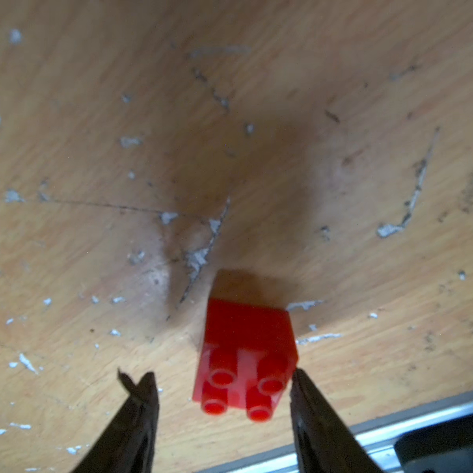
Determine the physical width of the small red square plastic brick at (248, 357).
A) 207 millimeters
B) 56 millimeters
C) 107 millimeters
D) 29 millimeters
Answer: D)
What distance separates the small red square plastic brick at (248, 357) from the camera?
A) 159 millimeters
B) 42 millimeters
C) 82 millimeters
D) 308 millimeters
Answer: C)
